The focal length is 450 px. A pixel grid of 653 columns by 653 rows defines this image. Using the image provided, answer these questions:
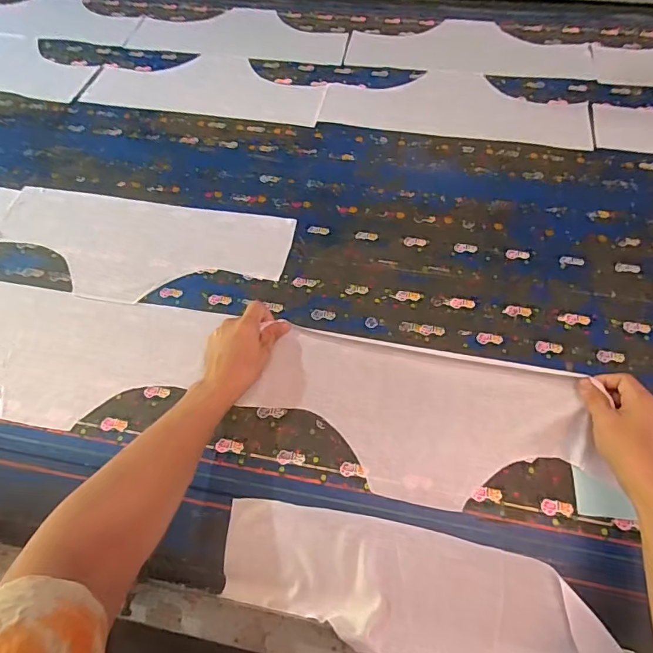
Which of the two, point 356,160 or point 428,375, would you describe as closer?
point 428,375

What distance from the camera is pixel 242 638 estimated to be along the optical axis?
457 mm

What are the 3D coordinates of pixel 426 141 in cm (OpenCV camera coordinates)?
(18.0, -33.3, 80.5)

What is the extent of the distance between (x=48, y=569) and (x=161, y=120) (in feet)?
2.676

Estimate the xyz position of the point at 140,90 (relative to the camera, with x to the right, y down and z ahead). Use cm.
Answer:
(-39.1, -49.4, 94.0)

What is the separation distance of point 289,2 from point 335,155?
611mm

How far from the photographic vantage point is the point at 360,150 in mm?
802

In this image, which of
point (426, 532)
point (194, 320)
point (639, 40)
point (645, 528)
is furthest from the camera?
point (639, 40)

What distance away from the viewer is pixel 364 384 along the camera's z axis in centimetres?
56.2

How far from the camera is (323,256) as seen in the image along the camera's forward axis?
2.241ft

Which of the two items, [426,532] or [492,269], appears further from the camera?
[492,269]

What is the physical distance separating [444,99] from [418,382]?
598 mm

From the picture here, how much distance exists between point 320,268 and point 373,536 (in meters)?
0.370

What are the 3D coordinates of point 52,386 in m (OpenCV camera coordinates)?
(-0.358, 0.079, 0.586)

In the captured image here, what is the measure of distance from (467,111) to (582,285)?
41.0 centimetres

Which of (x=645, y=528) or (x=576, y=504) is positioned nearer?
(x=645, y=528)

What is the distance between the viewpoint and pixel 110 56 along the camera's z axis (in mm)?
1014

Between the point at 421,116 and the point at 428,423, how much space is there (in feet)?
1.933

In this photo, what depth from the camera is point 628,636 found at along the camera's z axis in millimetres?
431

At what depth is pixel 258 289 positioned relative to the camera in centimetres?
65.9

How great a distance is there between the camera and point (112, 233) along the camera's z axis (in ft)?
2.369

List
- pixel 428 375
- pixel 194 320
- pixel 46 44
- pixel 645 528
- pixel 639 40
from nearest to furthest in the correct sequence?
pixel 645 528, pixel 428 375, pixel 194 320, pixel 639 40, pixel 46 44

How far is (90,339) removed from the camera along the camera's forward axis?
2.035 feet
